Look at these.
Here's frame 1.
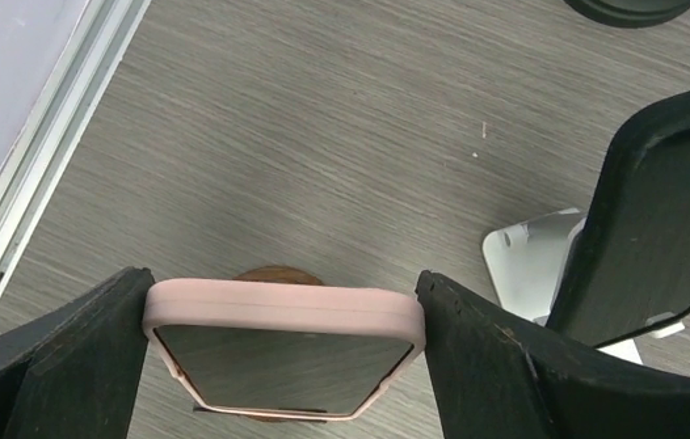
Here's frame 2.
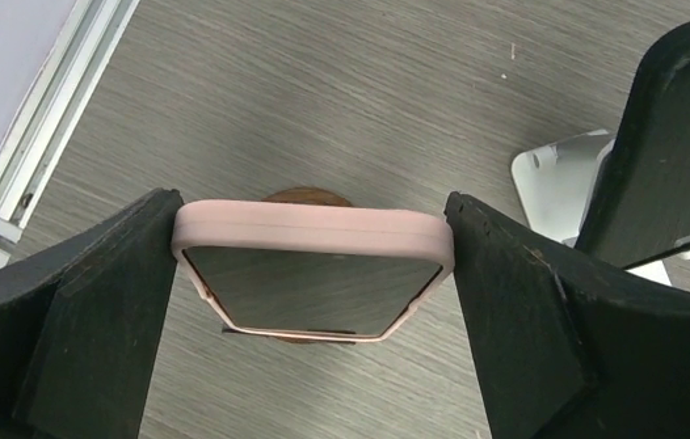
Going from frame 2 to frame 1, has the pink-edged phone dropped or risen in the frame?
dropped
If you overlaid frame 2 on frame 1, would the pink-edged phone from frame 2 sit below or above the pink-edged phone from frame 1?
above
